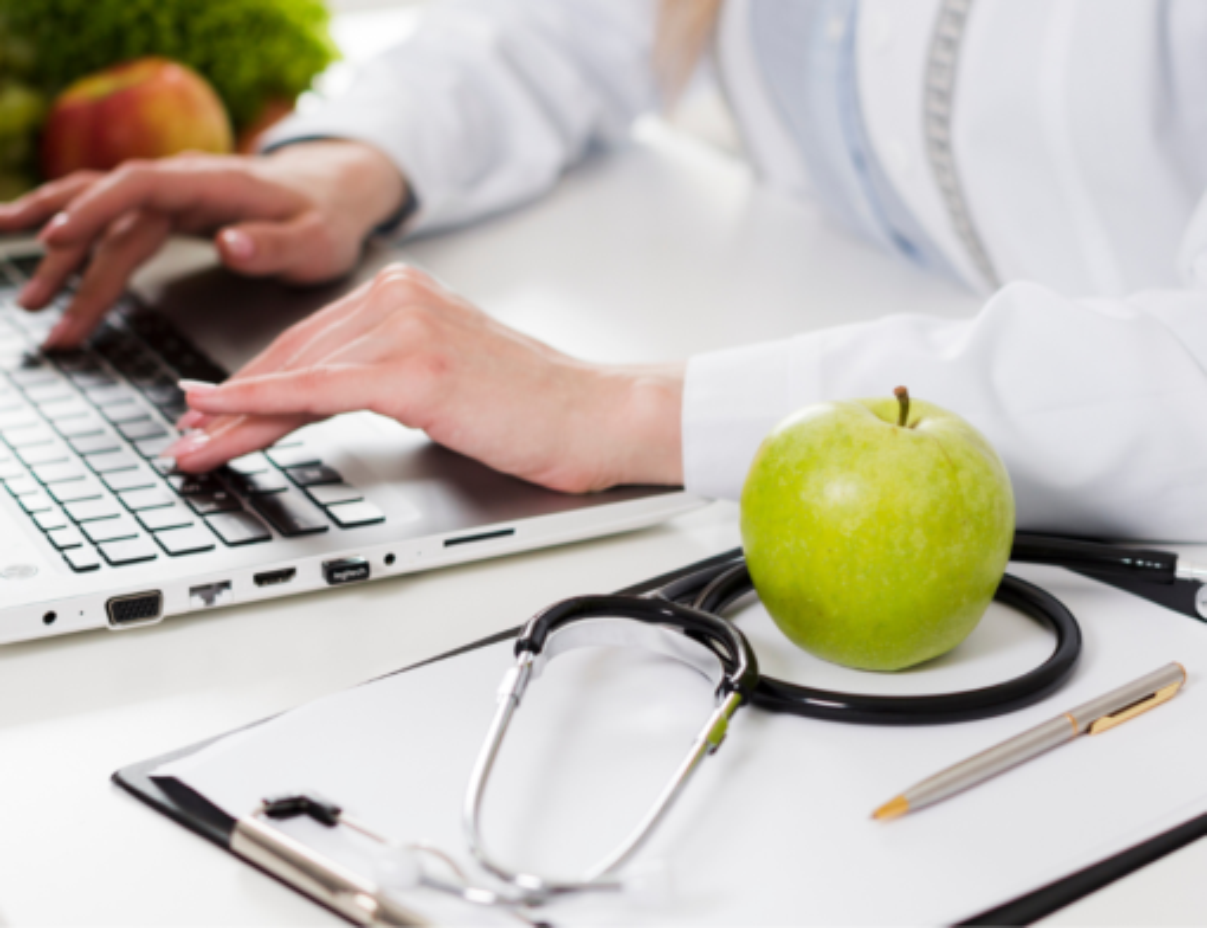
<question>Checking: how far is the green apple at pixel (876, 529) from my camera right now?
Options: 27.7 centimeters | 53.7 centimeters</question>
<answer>53.7 centimeters</answer>
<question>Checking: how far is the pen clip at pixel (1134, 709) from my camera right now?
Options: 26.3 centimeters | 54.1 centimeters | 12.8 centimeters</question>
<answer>54.1 centimeters</answer>
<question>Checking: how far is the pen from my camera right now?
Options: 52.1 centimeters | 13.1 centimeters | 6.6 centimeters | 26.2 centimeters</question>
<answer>52.1 centimeters</answer>
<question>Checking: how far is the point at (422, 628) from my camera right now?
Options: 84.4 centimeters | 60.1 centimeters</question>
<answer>60.1 centimeters</answer>
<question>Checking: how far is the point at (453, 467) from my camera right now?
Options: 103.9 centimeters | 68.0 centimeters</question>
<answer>68.0 centimeters</answer>
